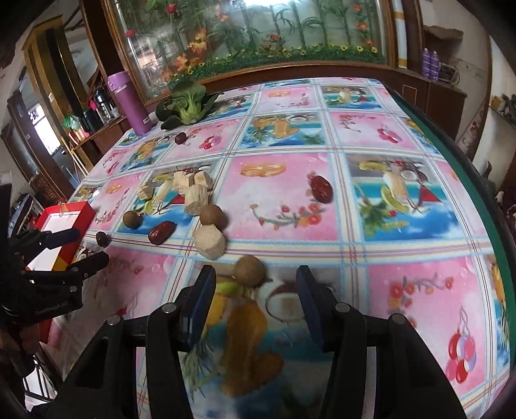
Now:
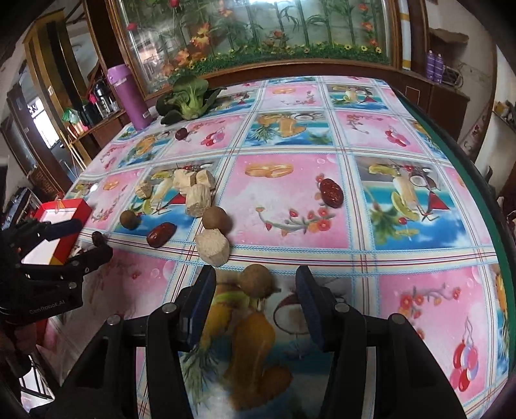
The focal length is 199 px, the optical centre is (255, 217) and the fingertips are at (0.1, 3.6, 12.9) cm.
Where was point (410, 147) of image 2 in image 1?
[402, 144]
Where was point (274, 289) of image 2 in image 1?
[266, 279]
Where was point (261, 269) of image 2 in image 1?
[254, 261]
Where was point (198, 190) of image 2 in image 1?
[195, 190]
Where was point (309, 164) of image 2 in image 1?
[301, 163]
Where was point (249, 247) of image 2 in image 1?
[243, 241]
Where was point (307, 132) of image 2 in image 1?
[300, 133]
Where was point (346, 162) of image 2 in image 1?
[337, 160]
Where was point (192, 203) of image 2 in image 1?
[190, 202]
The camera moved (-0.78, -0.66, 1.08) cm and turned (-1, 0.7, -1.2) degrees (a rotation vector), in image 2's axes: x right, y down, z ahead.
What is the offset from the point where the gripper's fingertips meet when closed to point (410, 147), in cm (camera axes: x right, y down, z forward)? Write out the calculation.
In image 1: (402, 144)
Lens distortion: too large to triangulate
Depth ≈ 20.6 cm
Right of the camera ≈ 22.0 cm
Down from the camera ≈ -10.0 cm
Offset = (right, down, depth) − fingertips = (22.0, -10.0, 20.6) − (0.1, 3.6, 12.9) = (21.9, -13.6, 7.7) cm
Between the fingers? no
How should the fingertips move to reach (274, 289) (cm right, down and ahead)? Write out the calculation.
In image 1: (266, 279)
Lens distortion: small
Corrected for the turn = (266, 279) rotated by (1, -0.7, 1.2) degrees = (262, 275)
Disparity in y = 275 − 289 = -14 px
Pixels from centre = 275 − 217 = 58 px
Depth = (focal length × move down − pixels from centre × move ahead) ÷ disparity = (199 × (-0.66) − 58 × 1.08) ÷ (-14) = (-131.34 − 62.64) ÷ (-14) = -193.98 ÷ (-14) = 13.9 cm
Right of the camera ≈ 1.4 cm
Down from the camera ≈ 5.3 cm
Offset = (right, down, depth) − fingertips = (1.4, 5.3, 13.9) − (0.1, 3.6, 12.9) = (1.3, 1.7, 1.0) cm
Between the fingers? maybe
